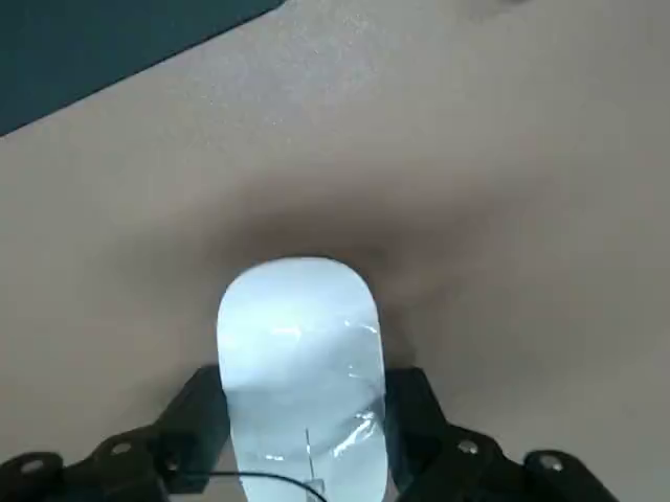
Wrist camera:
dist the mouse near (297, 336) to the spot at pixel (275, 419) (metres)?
0.030 metres.

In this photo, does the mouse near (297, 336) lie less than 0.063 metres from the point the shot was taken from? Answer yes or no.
No.

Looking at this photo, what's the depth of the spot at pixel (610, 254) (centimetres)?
15.1 centimetres.

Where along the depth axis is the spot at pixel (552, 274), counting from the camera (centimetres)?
15.3 centimetres.

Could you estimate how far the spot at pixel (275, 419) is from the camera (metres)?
0.133 metres.

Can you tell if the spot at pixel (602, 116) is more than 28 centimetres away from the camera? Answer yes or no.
No.

